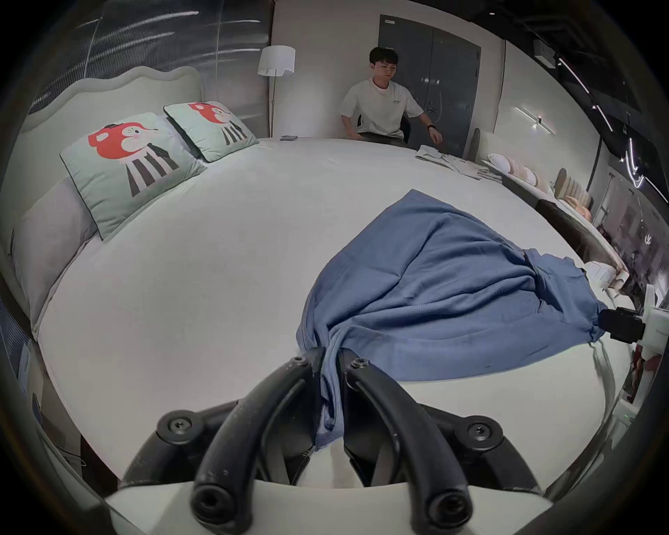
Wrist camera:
[request] Identify whichever of the surface at (167, 270) and the surface at (169, 319) lies farther from the camera.
[reply] surface at (167, 270)
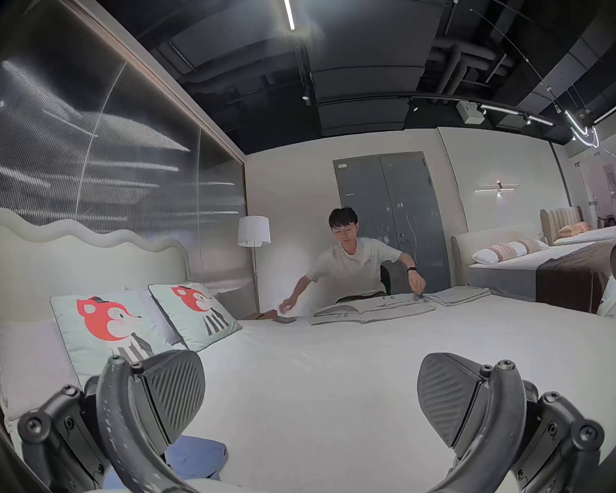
[request] Identify whichever of the surface at (363, 254) and the surface at (478, 133) lies farther from the camera.
[reply] surface at (478, 133)
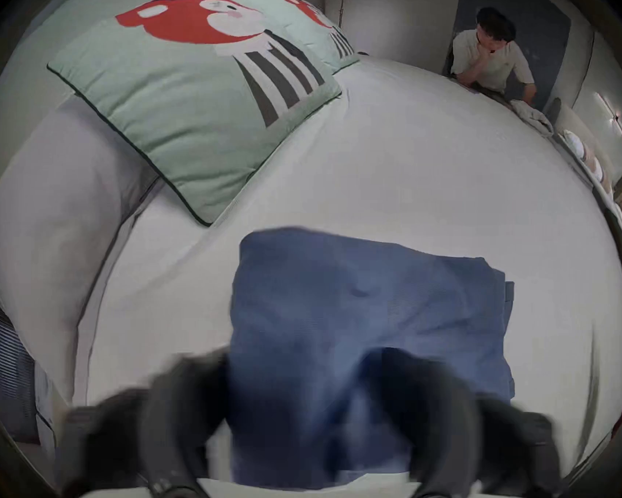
[request] Identify whichever of the surface at (252, 221) and the surface at (381, 116) lies farther from the camera.
[reply] surface at (381, 116)
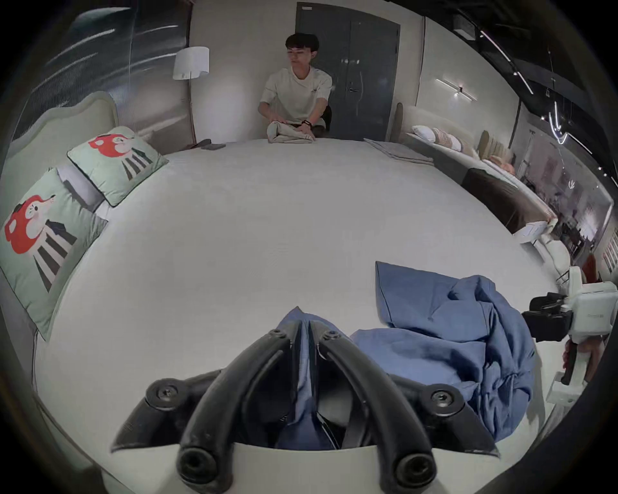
[request] Identify whichever of the surface at (441, 308) and the surface at (289, 173) lies farther from the camera.
[reply] surface at (289, 173)
